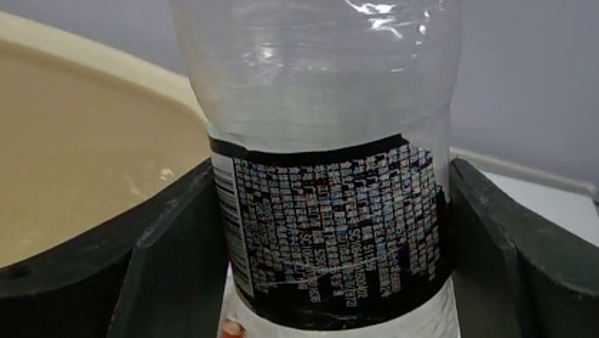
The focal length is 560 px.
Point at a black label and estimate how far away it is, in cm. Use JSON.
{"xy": [336, 232], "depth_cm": 11.6}
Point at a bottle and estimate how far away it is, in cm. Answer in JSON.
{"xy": [318, 20], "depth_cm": 11.3}
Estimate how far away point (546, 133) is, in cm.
88.0
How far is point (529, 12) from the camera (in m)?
0.684
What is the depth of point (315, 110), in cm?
11.2
